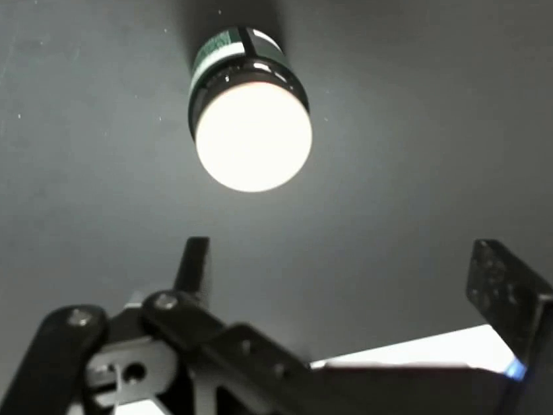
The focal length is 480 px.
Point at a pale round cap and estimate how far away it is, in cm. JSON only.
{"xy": [254, 125], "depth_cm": 22.6}
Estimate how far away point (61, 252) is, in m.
0.385
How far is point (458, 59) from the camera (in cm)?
33.5
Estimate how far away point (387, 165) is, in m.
0.374
